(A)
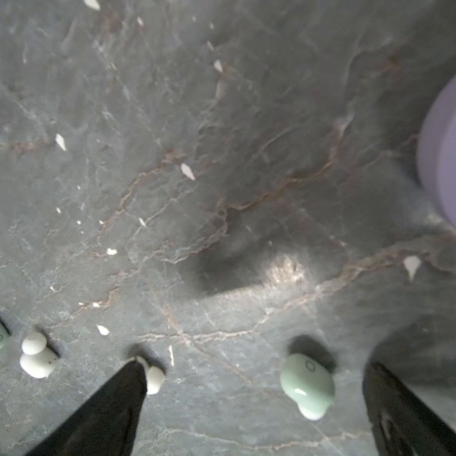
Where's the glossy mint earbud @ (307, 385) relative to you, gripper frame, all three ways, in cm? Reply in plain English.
Using the gripper's own axes, the move from the fingertips to the glossy mint earbud @ (307, 385) is 2.1 centimetres right, 0.5 centimetres down and 0.1 centimetres back.

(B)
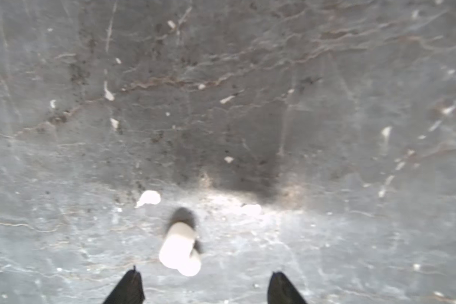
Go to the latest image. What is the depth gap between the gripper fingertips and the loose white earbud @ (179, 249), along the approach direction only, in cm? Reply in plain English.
Only counting the approach direction, the loose white earbud @ (179, 249) is forward of the fingertip plane by 2.7 centimetres.

